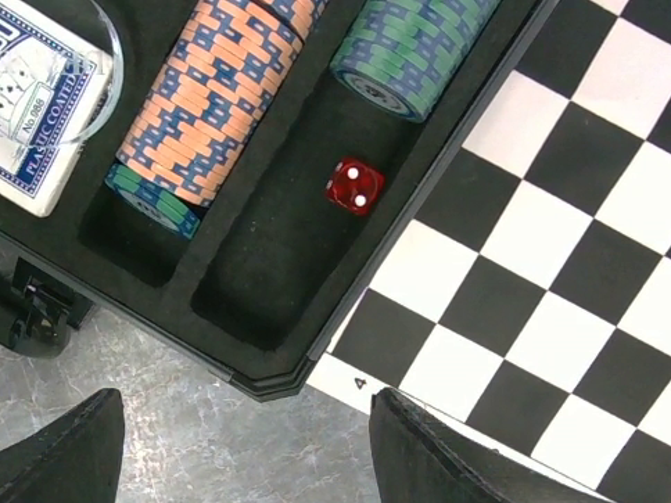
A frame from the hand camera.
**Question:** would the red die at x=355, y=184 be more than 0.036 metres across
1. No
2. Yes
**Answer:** 1

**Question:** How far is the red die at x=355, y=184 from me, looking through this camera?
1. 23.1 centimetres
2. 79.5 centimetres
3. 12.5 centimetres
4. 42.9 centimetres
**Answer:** 1

